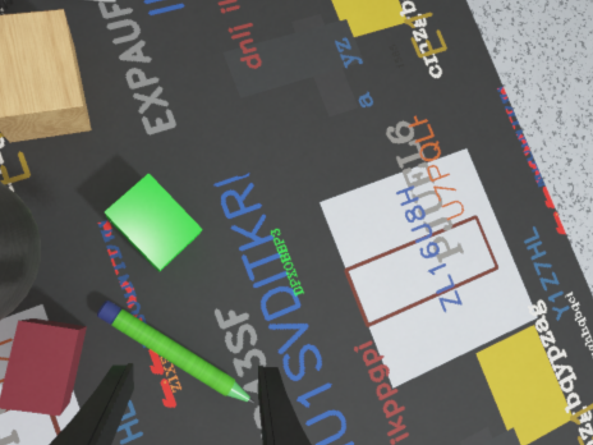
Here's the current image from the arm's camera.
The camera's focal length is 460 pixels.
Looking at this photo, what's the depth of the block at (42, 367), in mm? 172 millimetres
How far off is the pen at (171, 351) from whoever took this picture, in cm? 20.5 centimetres
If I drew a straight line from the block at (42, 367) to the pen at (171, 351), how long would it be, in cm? 5.5 centimetres
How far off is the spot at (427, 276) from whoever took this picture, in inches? 10.3 inches
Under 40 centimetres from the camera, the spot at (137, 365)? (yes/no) Yes
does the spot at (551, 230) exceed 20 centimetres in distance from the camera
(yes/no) Yes
